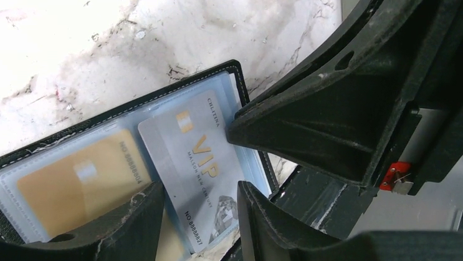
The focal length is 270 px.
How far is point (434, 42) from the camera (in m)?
0.086
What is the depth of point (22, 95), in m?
0.116
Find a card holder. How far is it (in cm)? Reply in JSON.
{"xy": [62, 156], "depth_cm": 12.7}
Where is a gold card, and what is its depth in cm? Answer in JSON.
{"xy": [75, 190], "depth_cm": 13.1}
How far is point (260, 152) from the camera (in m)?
0.203
